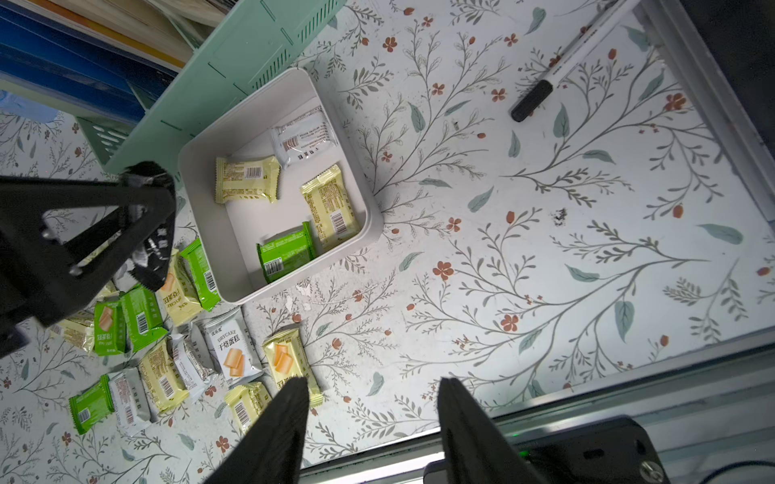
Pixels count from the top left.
Which would be the incorrect pick if the instruction was 'take the one on the right in this view', the black packet seen at (151, 247) or the black-capped marker seen at (533, 100)?
A) the black packet
B) the black-capped marker
A
If the black packet seen at (151, 247) were pushed sideways toward the image's nearest edge, would it go right or left?
A) right
B) left
B
If you covered the half of the photo that does show the black-capped marker seen at (533, 100), which half would stay visible, right or left?
A) right
B) left
B
